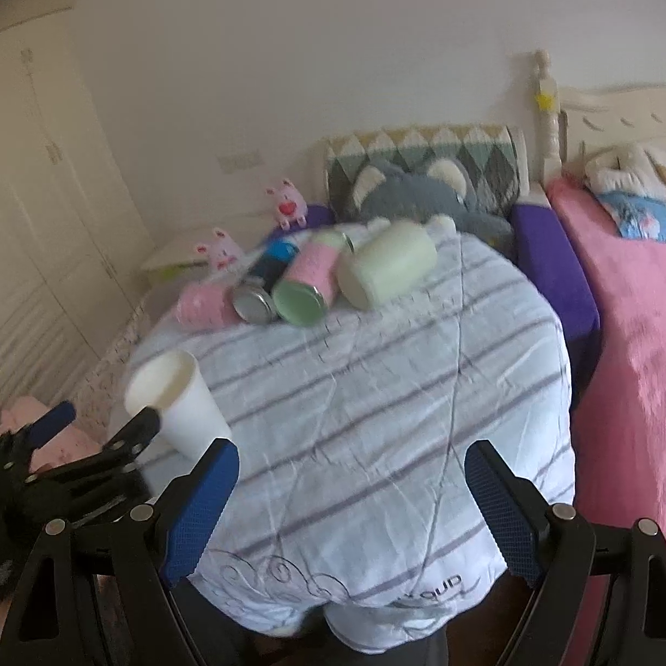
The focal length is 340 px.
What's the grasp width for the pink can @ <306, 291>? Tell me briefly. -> 6.3 centimetres or so.
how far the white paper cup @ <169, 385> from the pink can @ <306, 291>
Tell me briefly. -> Close to 17.0 centimetres.
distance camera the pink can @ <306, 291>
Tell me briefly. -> 35.2 centimetres or so.
